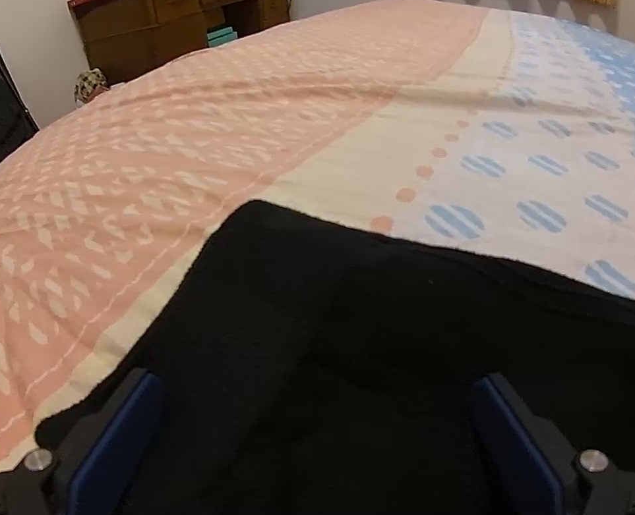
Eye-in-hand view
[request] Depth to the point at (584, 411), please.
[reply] Looks like 0.103 m.
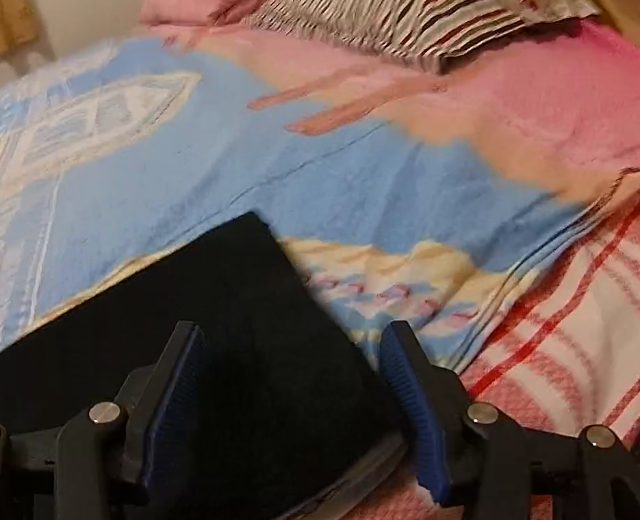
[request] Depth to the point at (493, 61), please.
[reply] Looks like 0.360 m.
